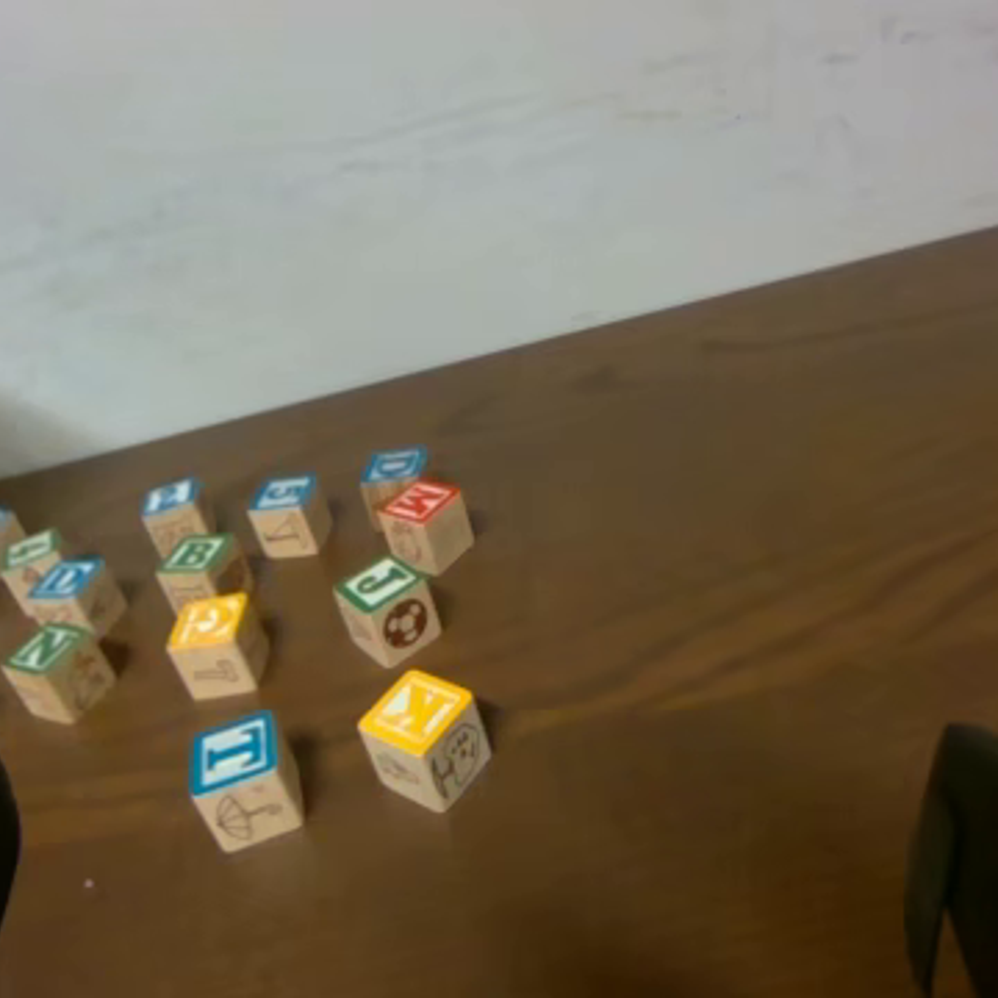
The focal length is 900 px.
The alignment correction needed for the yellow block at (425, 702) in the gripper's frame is 10mm left and 118mm down.
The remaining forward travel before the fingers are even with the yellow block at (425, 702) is 175mm.
